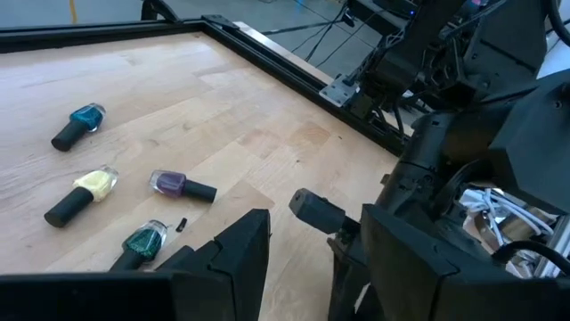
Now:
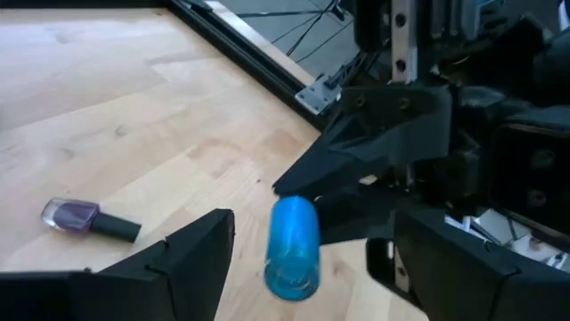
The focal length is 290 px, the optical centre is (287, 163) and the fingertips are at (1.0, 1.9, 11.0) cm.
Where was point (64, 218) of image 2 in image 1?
[165, 181]
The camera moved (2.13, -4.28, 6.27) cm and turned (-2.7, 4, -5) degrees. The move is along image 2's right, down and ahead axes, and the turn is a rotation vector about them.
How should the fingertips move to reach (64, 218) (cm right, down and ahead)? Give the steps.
Same point in image 1: (165, 181)
Lens distortion: small
With the camera's turn undone = (165, 181) rotated by (2.7, -4, 5) degrees = (140, 156)
Parallax in x = 140 - 64 = 76 px
Pixels from centre = 140 - 287 = -147 px
Depth = (focal length · move right - pixels from centre · move ahead) / parallax = (290 · 2.13 - (-147) · 6.27) / 76 = (617.7 - (-921.69)) / 76 = 1539.39 / 76 = 20.3 cm
Right of the camera ≈ -15.8 cm
Down from the camera ≈ 3.9 cm
Offset = (right, down, depth) - fingertips = (-15.8, 3.9, 20.3) - (1.0, 1.9, 11.0) = (-16.8, 2.0, 9.3) cm
Between the fingers? no
